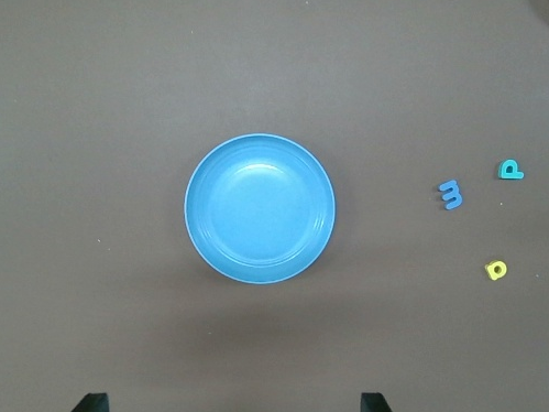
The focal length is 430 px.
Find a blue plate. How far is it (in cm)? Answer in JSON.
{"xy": [261, 201], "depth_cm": 57.6}
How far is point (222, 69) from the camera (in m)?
0.551
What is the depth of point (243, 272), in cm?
57.9
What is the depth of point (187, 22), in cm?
54.0
